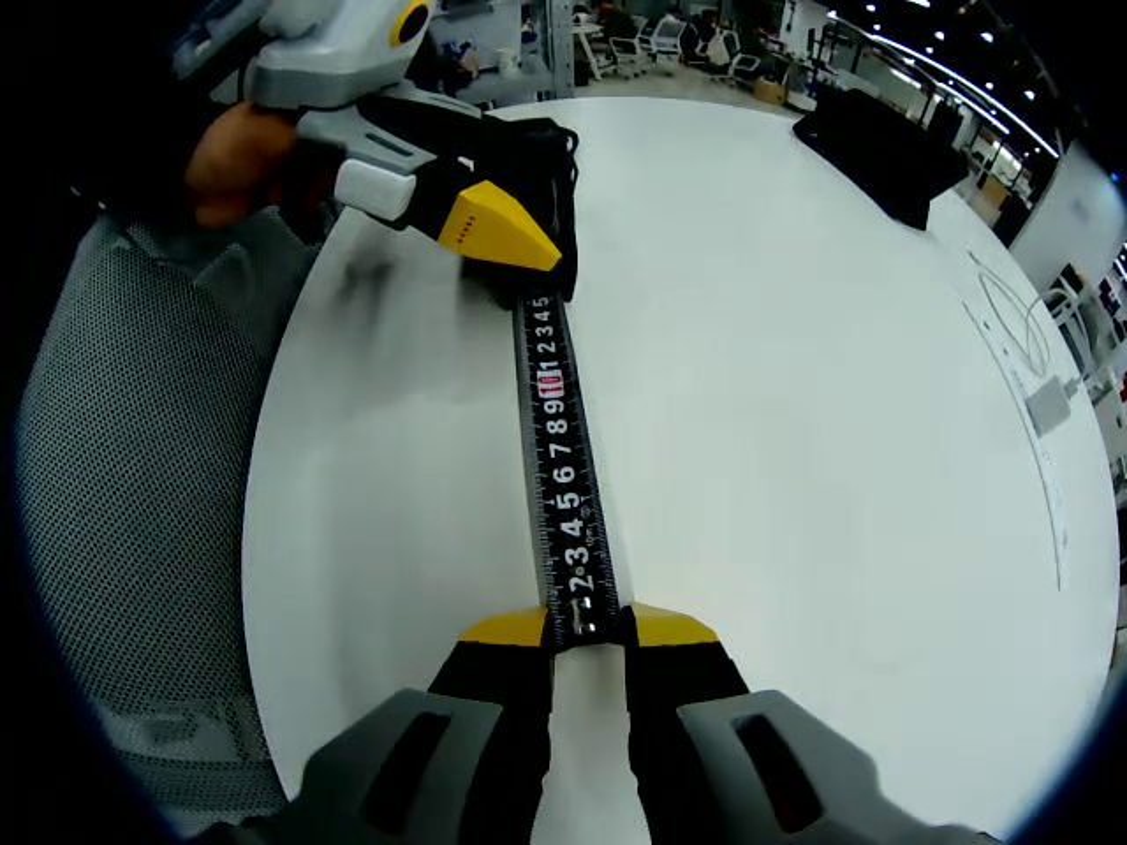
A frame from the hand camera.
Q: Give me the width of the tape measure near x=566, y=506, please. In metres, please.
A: 0.02 m
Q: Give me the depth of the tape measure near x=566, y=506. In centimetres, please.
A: 13 cm
